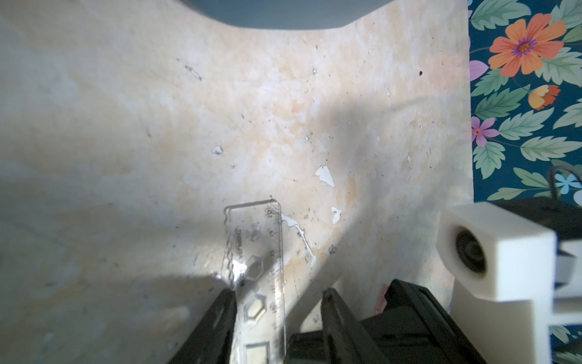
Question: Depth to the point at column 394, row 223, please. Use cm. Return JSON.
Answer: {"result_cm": 17.8}

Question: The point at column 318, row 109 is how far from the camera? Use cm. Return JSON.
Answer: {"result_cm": 11.4}

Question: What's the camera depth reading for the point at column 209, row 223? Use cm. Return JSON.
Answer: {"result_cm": 8.0}

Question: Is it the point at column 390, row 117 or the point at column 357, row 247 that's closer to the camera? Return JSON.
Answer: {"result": "point at column 357, row 247"}

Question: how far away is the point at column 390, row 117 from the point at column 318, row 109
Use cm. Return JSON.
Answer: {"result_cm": 8.7}

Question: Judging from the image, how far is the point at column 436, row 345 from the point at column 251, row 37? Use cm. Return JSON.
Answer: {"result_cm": 16.2}

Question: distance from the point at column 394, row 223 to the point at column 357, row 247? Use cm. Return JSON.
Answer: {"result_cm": 5.9}

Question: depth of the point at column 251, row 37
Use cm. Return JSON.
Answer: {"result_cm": 8.6}

